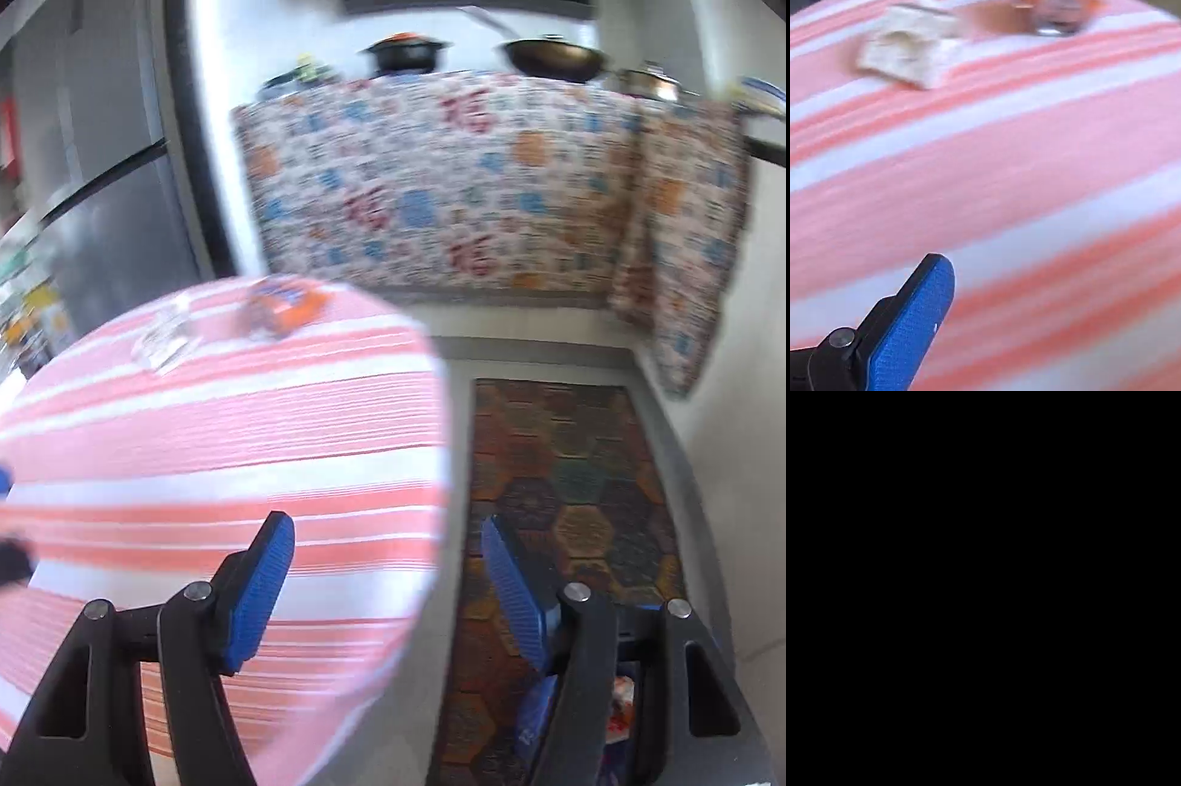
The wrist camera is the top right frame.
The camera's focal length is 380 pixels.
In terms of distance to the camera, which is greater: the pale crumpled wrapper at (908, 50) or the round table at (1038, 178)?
the pale crumpled wrapper
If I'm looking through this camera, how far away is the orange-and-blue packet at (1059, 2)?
30.9 centimeters
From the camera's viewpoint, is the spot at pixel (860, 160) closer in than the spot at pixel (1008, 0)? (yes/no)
yes
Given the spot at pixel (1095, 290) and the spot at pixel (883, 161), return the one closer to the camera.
the spot at pixel (1095, 290)
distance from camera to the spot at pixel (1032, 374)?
19.1 centimeters
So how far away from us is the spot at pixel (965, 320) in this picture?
21.1 centimeters
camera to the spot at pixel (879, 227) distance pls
24.3 centimeters
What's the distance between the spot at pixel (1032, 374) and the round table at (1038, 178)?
12.8 centimeters
